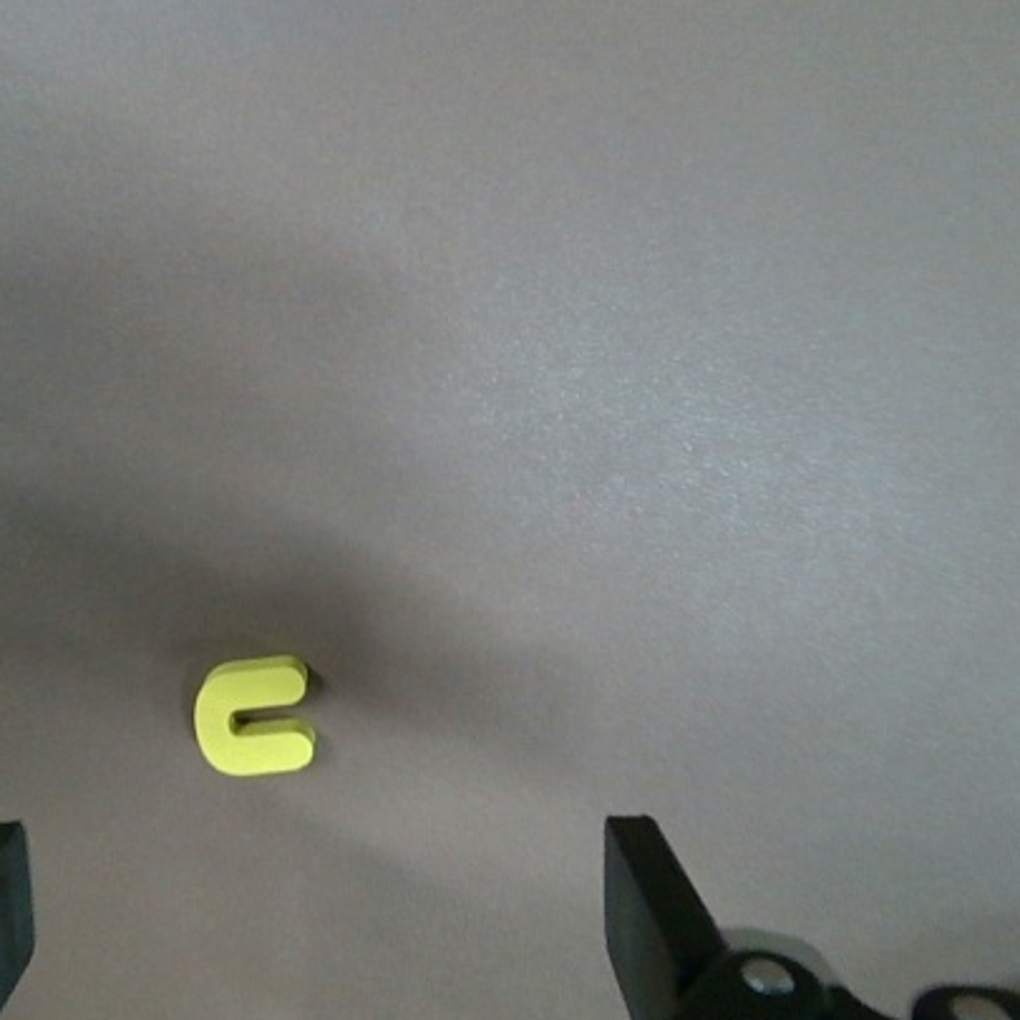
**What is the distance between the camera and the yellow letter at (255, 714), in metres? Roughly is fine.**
0.21 m

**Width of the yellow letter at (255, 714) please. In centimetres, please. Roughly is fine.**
2 cm

